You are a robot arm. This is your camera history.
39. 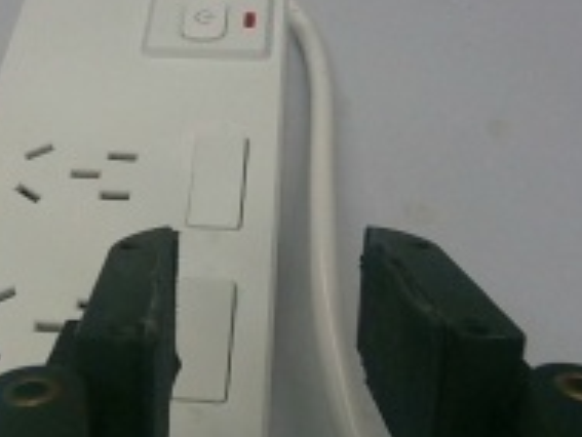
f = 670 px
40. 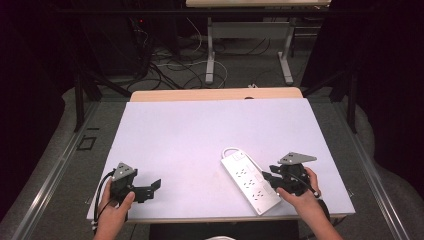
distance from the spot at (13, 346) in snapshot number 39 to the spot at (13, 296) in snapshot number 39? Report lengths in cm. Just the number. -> 1.3
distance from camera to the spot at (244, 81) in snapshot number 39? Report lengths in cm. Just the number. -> 19.2
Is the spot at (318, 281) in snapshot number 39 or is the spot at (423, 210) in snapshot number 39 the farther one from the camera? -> spot at (423, 210) in snapshot number 39
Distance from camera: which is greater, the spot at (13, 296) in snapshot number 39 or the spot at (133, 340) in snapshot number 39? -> spot at (13, 296) in snapshot number 39
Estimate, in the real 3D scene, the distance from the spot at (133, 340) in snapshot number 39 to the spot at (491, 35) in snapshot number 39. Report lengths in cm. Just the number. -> 20.5
